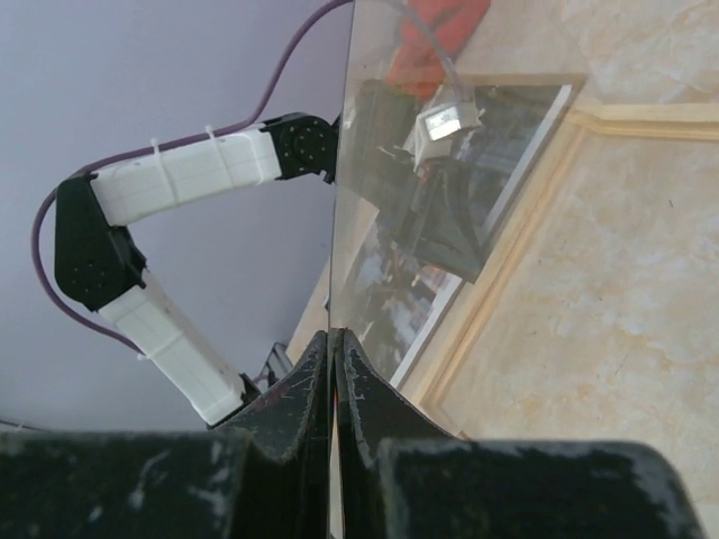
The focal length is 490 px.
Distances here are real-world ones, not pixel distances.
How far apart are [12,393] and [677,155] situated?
38.61 inches

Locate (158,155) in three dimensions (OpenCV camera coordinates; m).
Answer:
(-0.196, -0.111, 0.468)

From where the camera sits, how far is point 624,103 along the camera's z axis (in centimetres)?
43.4

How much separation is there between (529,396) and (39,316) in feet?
2.549

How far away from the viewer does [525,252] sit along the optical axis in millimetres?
467

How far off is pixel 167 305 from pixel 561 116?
1.504 ft

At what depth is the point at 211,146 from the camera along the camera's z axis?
1.566 ft

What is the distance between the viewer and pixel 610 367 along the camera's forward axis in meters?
0.348

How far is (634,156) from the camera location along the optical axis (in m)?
0.402

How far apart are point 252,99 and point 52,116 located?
31.2 cm

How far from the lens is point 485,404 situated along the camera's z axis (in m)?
0.436

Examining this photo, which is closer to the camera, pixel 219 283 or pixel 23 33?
pixel 23 33

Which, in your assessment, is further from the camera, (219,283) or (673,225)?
(219,283)

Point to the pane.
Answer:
(400, 224)

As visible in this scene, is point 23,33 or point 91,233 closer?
point 91,233

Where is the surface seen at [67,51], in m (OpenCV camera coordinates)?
(-0.443, -0.332, 0.722)

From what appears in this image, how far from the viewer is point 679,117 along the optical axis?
37.4 cm

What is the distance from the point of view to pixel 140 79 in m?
0.767
